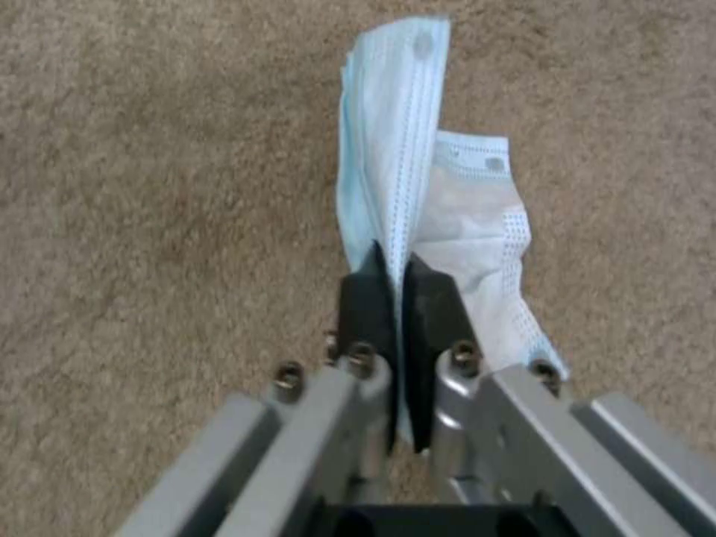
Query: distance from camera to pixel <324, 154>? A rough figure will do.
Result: 15 cm
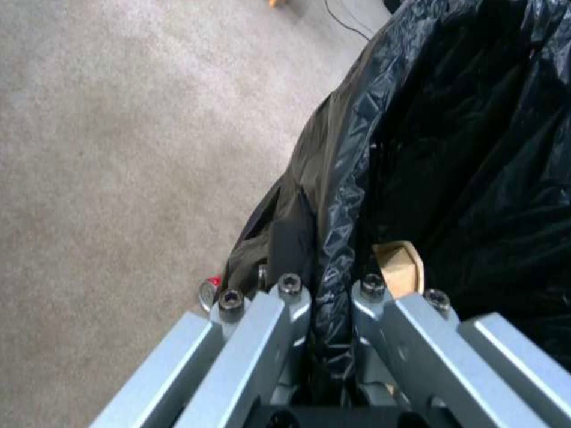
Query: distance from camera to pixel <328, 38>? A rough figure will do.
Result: 167 cm
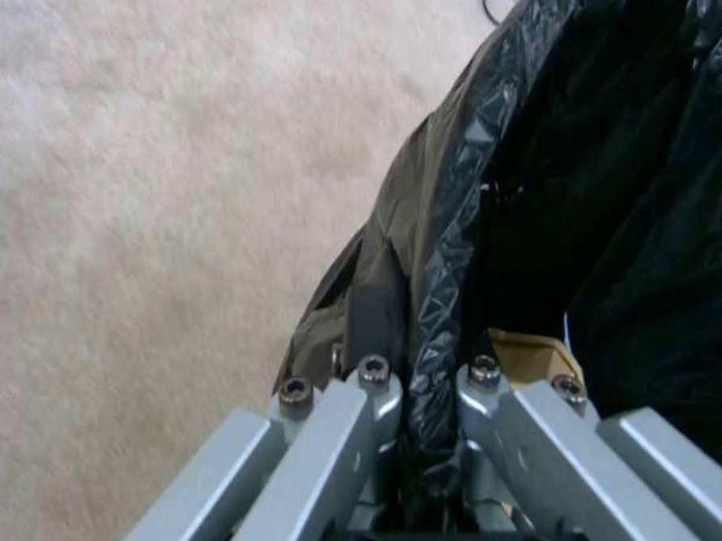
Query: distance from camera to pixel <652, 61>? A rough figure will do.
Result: 14 cm
